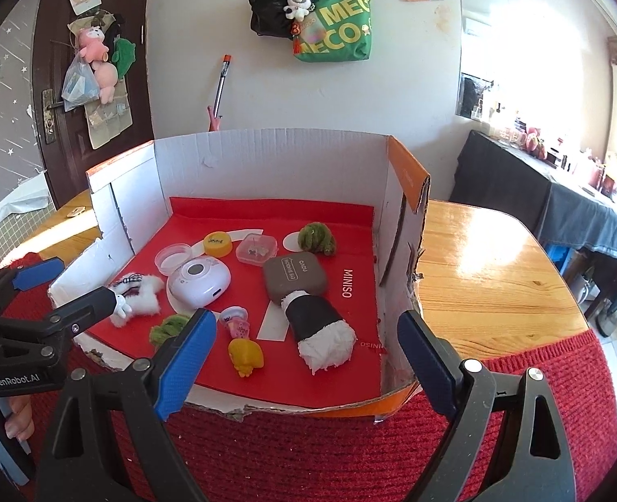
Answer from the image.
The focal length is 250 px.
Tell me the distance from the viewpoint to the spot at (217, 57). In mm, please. 922
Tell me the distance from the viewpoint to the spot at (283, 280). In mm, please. 191
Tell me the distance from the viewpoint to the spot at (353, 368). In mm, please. 143
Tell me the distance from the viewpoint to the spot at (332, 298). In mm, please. 196
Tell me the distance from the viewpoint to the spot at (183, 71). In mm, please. 982
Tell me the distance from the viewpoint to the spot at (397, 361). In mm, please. 131
